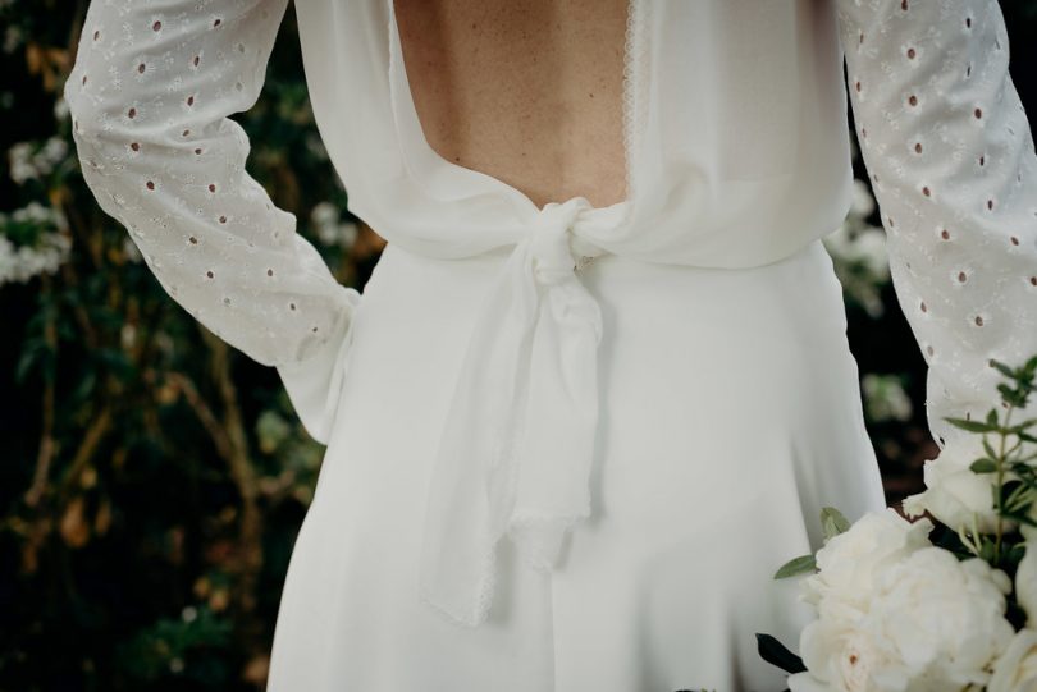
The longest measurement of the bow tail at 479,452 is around 25 centimetres.
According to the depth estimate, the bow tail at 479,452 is 122 centimetres from the camera.
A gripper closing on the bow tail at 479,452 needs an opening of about 5 centimetres.
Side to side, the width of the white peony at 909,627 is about 13 centimetres.
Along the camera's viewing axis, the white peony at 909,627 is 98 centimetres out.
